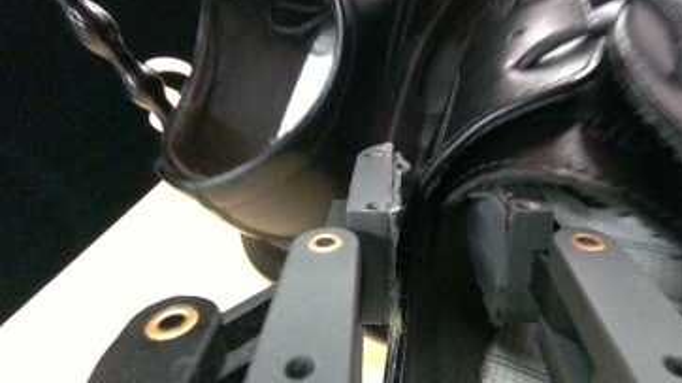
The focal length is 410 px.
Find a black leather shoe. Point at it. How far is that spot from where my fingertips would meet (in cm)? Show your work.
Where the fingertips would meet: pixel (430, 187), depth ≈ 11.2 cm
Black leather shoe: pixel (287, 36), depth ≈ 20.6 cm
Ahead = object depth - fingertip depth = 20.6 - 11.2 = 9.4 cm
Right of the fingertips ≈ -6.5 cm
Down from the fingertips ≈ -6.9 cm
Distance = sqrt(ahead^2 + right^2 + down^2) = sqrt(9.4^2 + (-6.5)^2 + (-6.9)^2) = 13.3 cm
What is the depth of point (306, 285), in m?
0.063
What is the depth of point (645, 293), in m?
0.061
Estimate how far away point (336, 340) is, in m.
0.053
